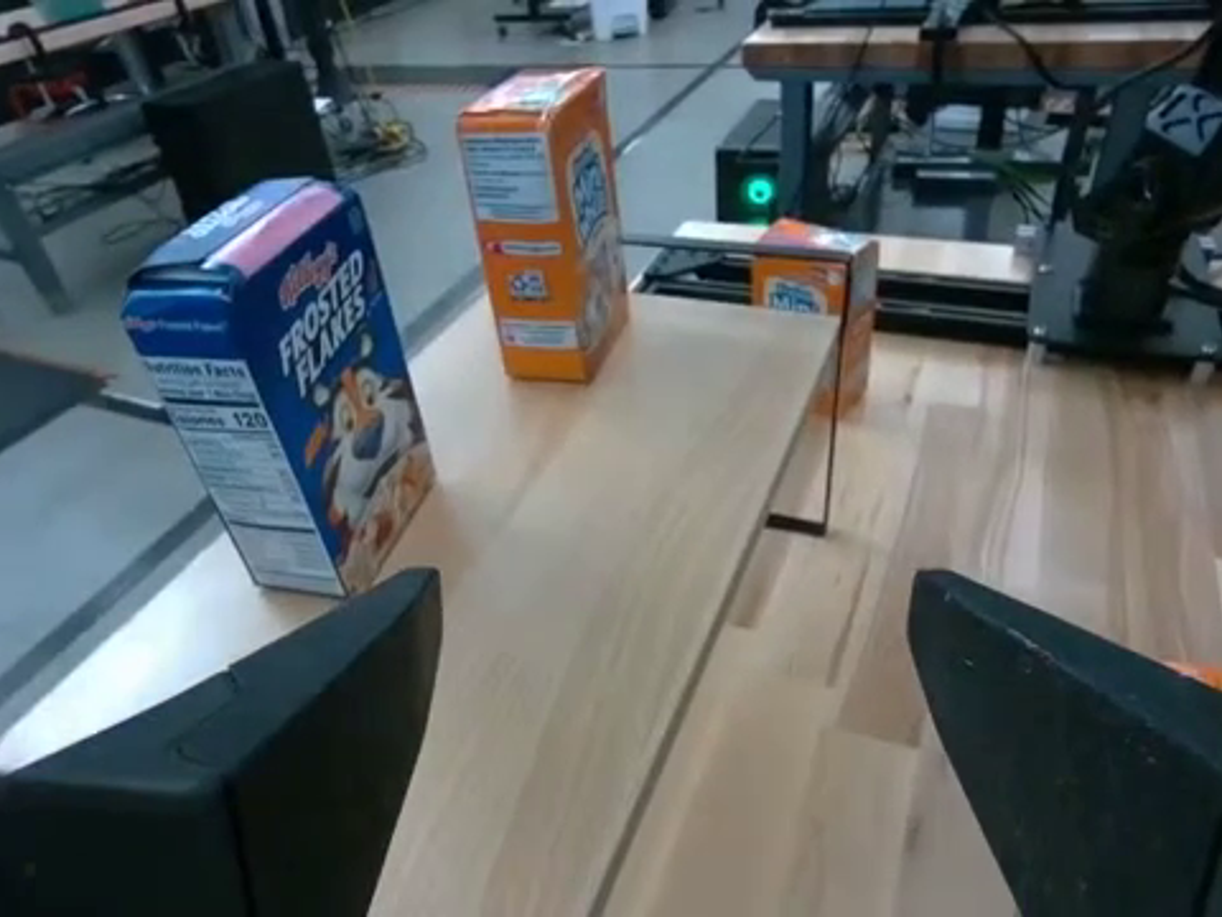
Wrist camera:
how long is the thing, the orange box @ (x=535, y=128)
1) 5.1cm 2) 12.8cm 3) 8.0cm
2)
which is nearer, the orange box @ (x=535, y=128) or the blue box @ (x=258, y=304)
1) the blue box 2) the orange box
1)
